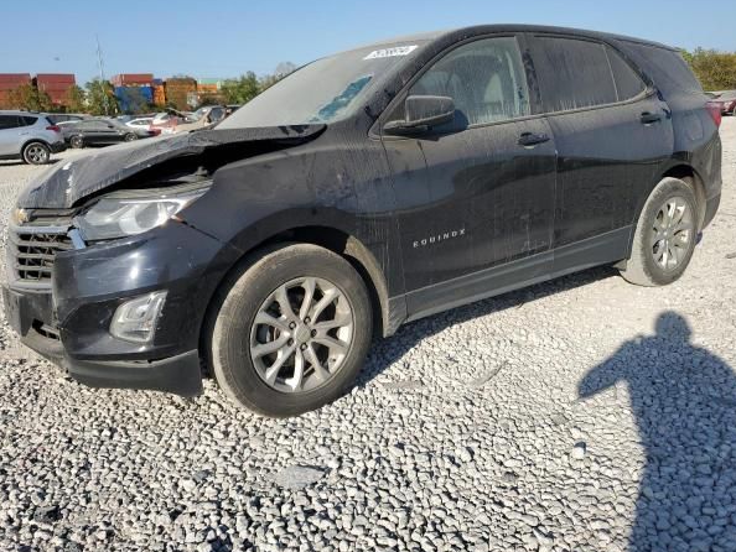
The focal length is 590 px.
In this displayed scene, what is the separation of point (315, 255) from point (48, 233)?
3.92 feet

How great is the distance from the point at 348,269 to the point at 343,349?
1.31 feet

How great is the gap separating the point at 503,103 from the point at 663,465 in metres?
2.13

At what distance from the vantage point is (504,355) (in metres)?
3.38

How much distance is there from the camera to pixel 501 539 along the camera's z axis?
1947 millimetres

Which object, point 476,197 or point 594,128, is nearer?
point 476,197

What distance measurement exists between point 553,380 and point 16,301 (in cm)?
268

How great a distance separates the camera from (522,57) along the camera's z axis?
356 centimetres

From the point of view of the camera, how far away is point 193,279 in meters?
2.43

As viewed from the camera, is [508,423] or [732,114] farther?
[732,114]

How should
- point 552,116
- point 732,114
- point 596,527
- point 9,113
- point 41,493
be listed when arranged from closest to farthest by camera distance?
1. point 596,527
2. point 41,493
3. point 552,116
4. point 9,113
5. point 732,114

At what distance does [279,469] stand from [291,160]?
135 cm

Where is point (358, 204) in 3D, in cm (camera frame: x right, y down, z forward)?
(-4, -34, 280)

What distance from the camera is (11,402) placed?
3.05 meters

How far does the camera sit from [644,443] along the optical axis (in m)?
2.42

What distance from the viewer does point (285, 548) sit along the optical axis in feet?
6.44

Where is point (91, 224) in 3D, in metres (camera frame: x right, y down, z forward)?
(-1.18, -0.22, 2.50)

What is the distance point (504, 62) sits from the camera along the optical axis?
137 inches

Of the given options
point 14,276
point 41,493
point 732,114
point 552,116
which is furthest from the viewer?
point 732,114

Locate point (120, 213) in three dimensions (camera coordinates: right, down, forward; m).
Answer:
(-1.03, -0.26, 2.46)

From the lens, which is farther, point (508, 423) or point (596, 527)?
point (508, 423)

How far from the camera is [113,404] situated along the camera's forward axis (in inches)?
119

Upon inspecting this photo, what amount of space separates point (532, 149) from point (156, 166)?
208 centimetres
